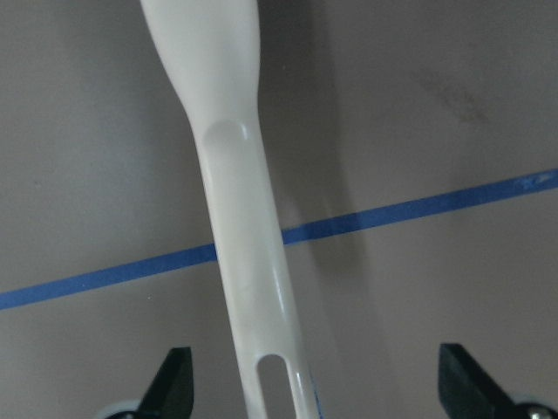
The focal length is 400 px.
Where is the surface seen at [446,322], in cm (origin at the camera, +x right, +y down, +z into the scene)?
(9.2, 6.2, 22.4)

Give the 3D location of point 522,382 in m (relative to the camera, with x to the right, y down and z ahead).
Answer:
(0.141, 0.100, 0.235)

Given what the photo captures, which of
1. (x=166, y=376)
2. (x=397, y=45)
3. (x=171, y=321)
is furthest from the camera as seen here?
(x=171, y=321)

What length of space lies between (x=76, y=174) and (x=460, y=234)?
0.199m

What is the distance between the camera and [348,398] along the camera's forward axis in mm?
243

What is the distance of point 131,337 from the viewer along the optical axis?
0.235 meters

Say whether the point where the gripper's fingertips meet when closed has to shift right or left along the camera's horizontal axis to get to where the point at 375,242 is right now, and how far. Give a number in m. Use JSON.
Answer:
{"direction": "right", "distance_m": 0.036}

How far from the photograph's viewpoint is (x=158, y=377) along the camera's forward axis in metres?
0.122

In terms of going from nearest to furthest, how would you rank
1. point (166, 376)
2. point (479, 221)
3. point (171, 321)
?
point (166, 376) < point (479, 221) < point (171, 321)

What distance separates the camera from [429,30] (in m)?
0.178

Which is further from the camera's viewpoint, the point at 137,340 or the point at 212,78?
the point at 137,340

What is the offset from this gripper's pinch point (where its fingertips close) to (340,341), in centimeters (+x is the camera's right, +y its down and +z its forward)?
(2.1, 1.7, 7.0)

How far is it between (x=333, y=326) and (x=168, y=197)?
0.115 meters

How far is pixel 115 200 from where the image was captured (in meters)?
0.209

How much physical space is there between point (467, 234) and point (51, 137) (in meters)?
0.215

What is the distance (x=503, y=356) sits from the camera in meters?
0.229

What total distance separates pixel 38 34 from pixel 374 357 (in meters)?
0.239

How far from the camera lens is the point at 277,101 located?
0.625 ft

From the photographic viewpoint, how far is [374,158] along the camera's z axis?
0.197 metres

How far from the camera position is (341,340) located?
23.0 cm

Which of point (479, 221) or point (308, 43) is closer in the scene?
point (308, 43)

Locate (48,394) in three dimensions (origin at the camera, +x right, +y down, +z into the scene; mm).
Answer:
(-145, 114, 251)

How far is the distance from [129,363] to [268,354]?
0.138 metres

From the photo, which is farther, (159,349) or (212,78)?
(159,349)

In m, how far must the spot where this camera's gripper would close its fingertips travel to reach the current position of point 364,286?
0.069

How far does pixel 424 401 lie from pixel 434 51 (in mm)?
195

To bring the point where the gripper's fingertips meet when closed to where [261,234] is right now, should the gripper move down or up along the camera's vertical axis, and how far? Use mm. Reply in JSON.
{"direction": "up", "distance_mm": 49}
